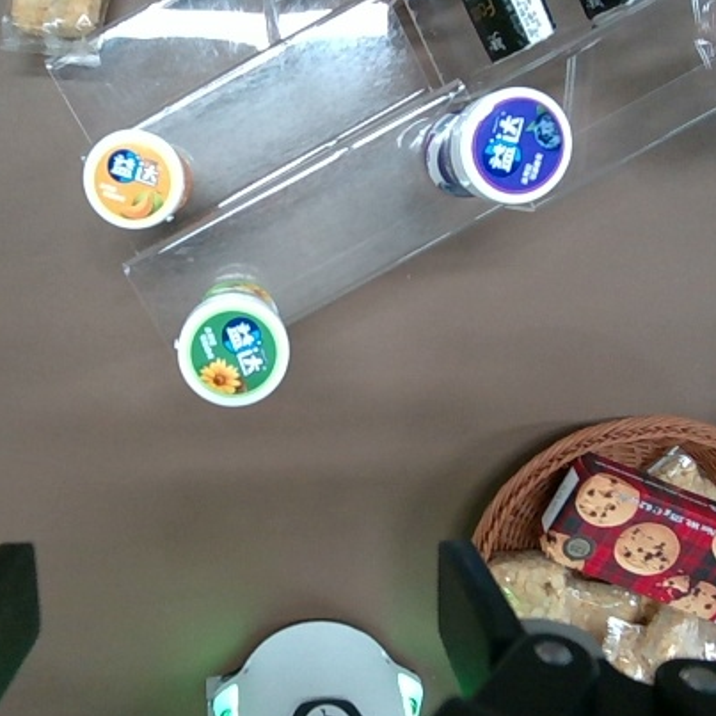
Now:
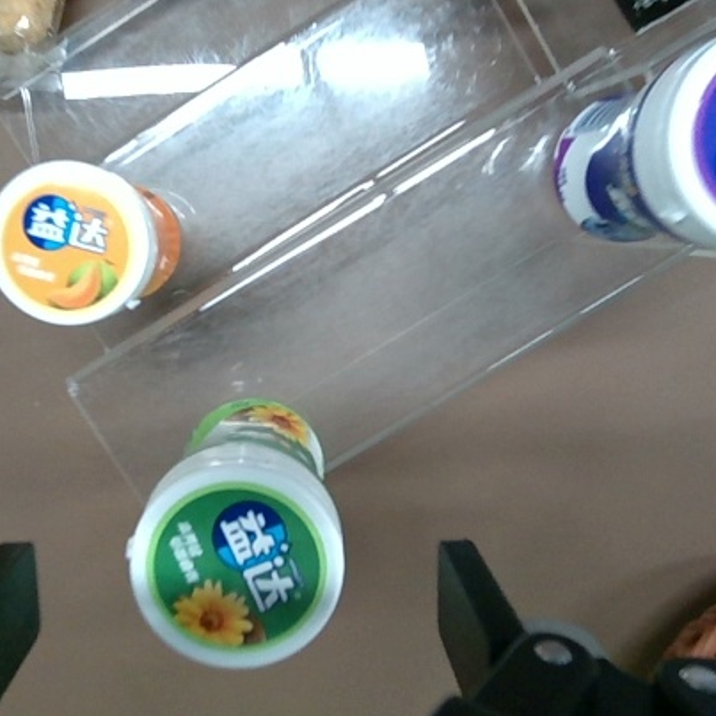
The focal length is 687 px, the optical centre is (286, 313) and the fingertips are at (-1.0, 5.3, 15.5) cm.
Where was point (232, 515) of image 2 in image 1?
[233, 324]
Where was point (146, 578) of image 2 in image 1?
[186, 357]
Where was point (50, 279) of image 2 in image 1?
[122, 200]
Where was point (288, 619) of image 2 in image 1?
[259, 380]
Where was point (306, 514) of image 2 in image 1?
[270, 326]
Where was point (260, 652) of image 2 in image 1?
[243, 397]
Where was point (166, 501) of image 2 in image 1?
[198, 316]
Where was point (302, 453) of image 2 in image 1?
[268, 305]
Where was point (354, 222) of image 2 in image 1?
[306, 175]
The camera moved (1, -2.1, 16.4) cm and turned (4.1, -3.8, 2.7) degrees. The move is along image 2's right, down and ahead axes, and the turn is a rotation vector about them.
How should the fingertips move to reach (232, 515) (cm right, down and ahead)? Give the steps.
In image 1: (233, 324)
Lens distortion: small
Corrected for the turn = (233, 324) rotated by (-4.1, 3.8, -2.7) degrees = (280, 375)
Parallax in y = 375 - 515 = -140 px
Pixels from centre = 375 - 313 = 62 px
Depth = (focal length * move down - pixels from centre * move ahead) / parallax = (687 * (-2.1) - 62 * 16.4) / (-140) = (-1442.7 - 1016.8) / (-140) = -2459.5 / (-140) = 17.6 cm
Right of the camera = (x - centre x) * depth / focal length = (232 - 286) * 17.6 / 687 = -1.4 cm
Down from the camera = (y - centre y) * depth / focal length = (515 - 313) * 17.6 / 687 = 5.2 cm
Offset = (right, down, depth) - fingertips = (-1.4, 5.2, 17.6) - (-1.0, 5.3, 15.5) = (-0.4, -0.1, 2.1) cm
Would the fingertips close on that exact spot? no
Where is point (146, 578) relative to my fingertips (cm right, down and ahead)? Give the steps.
In image 1: (186, 357)
Lens distortion: small
Corrected for the turn = (186, 357) rotated by (-4.1, 3.8, -2.7) degrees = (235, 410)
Parallax in y = 410 - 578 = -168 px
Pixels from centre = 410 - 313 = 97 px
Depth = (focal length * move down - pixels from centre * move ahead) / parallax = (687 * (-2.1) - 97 * 16.4) / (-168) = (-1442.7 - 1590.8) / (-168) = -3033.5 / (-168) = 18.1 cm
Right of the camera = (x - centre x) * depth / focal length = (146 - 286) * 18.1 / 687 = -3.7 cm
Down from the camera = (y - centre y) * depth / focal length = (578 - 313) * 18.1 / 687 = 7.0 cm
Offset = (right, down, depth) - fingertips = (-3.7, 7.0, 18.1) - (-1.0, 5.3, 15.5) = (-2.7, 1.7, 2.6) cm
Would the fingertips close on that exact spot? no
